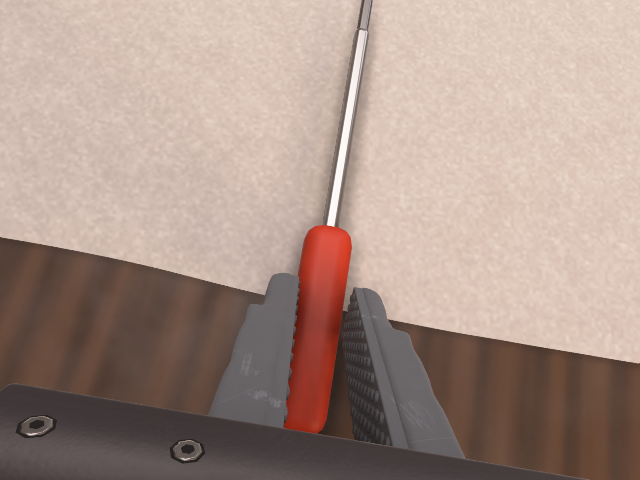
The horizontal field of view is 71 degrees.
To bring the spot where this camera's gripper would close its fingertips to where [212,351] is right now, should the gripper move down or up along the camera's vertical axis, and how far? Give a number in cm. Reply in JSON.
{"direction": "down", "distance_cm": 2.2}

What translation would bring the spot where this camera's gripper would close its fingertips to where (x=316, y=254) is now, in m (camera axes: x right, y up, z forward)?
(-0.002, 0.022, 0.010)

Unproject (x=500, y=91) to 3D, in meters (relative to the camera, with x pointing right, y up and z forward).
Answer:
(0.102, 0.084, 0.254)

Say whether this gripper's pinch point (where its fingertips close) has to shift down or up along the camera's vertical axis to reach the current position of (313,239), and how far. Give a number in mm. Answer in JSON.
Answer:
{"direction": "up", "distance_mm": 28}

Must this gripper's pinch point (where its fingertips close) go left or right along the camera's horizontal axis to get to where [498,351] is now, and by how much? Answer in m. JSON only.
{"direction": "right", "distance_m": 0.085}

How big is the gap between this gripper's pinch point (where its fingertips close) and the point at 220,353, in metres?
0.054

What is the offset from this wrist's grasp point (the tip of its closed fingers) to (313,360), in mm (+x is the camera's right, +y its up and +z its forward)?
(-3, -21, -2)

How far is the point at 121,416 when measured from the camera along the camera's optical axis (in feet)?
0.219

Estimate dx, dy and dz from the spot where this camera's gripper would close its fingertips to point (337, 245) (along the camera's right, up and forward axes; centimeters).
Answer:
(0.7, 2.5, 1.2)

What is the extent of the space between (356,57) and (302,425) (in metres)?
0.175

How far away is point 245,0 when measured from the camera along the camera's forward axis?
0.252 meters

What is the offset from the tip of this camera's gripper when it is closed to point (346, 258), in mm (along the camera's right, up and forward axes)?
(11, 20, 13)

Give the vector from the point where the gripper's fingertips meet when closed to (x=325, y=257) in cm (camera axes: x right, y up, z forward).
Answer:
(0.2, 2.0, 1.0)

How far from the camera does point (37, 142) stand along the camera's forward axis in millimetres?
218

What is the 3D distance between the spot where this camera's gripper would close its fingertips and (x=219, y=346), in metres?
0.053

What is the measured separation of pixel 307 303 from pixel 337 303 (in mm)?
13

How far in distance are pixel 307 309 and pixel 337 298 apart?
1.4 centimetres

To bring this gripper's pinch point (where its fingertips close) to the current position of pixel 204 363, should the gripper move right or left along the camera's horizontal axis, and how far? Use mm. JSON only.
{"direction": "left", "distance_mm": 52}

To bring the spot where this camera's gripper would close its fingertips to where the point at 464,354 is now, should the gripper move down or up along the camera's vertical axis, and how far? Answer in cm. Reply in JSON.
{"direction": "down", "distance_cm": 2.7}

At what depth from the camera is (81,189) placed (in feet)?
0.701
